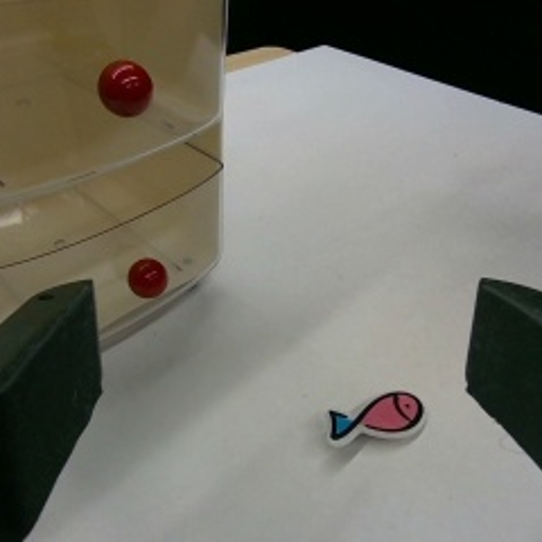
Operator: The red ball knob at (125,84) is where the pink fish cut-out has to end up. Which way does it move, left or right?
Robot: left
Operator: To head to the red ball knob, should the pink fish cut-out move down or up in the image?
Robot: up
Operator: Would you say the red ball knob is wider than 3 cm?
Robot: no
